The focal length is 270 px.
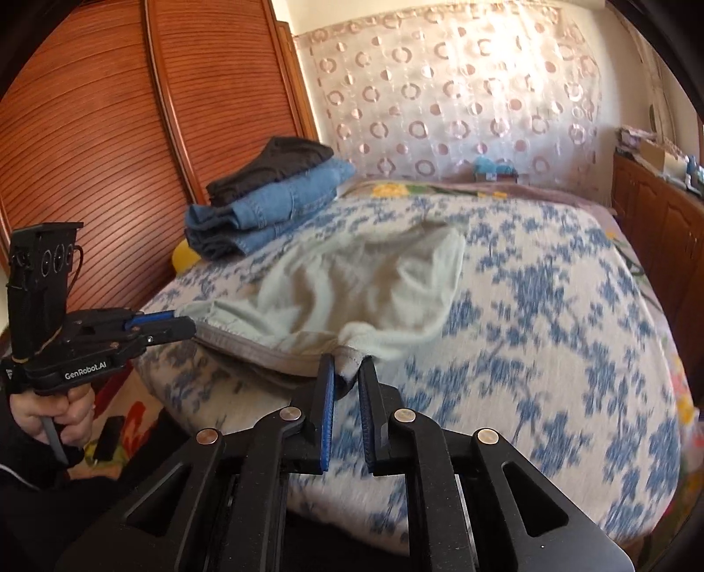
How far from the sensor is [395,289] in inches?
9.17

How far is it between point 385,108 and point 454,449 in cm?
226.7

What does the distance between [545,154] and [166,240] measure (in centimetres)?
228.7

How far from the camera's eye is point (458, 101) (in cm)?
148.1

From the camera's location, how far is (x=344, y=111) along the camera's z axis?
1.91 metres

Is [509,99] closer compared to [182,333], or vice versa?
[182,333]

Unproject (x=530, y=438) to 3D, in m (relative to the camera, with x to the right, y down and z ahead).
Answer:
(0.112, 0.089, 0.117)

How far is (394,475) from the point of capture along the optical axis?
0.13m

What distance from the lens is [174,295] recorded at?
0.38 meters

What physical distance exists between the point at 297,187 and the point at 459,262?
275 mm

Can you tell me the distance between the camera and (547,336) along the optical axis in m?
0.17

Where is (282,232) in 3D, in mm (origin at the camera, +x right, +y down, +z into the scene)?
(-106, -100, 444)

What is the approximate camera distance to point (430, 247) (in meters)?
0.26

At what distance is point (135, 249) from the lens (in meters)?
0.69

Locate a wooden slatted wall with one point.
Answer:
[109,153]

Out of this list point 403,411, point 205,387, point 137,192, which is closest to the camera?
point 403,411

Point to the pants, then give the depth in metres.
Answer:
(364, 281), 0.264 metres

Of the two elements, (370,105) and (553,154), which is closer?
(553,154)

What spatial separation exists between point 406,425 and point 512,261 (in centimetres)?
26.0
